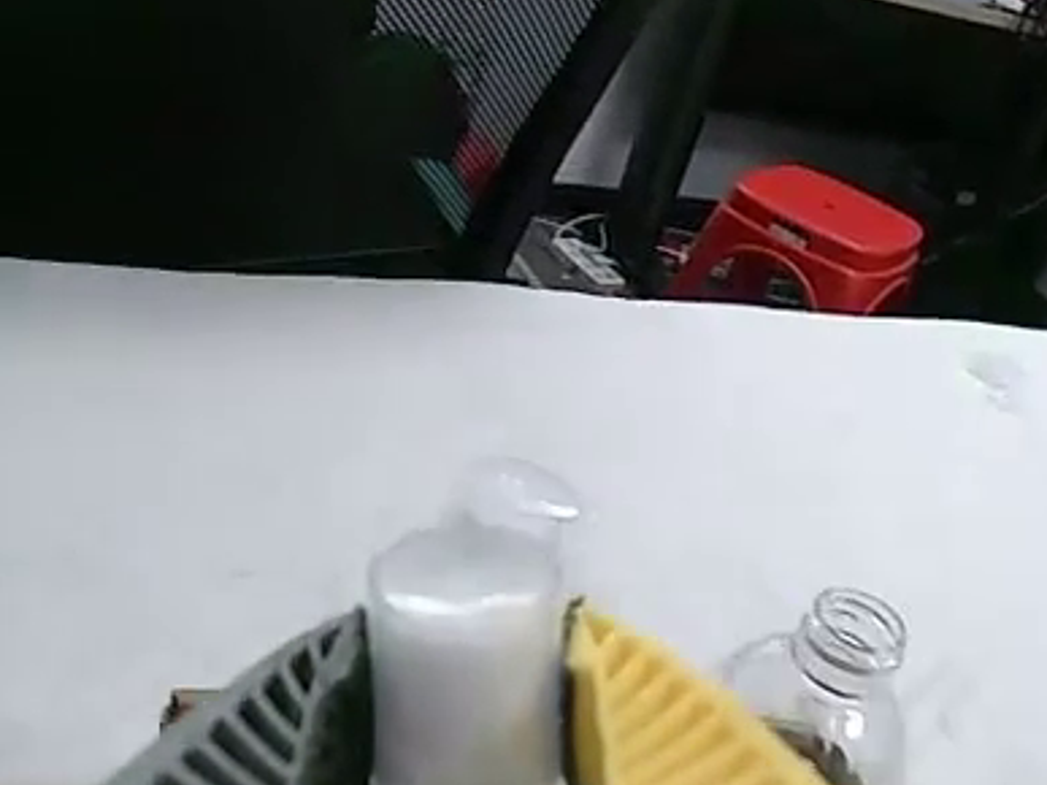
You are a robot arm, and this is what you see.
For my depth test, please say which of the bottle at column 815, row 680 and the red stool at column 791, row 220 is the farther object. The red stool
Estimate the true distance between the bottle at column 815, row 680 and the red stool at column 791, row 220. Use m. 1.478 meters
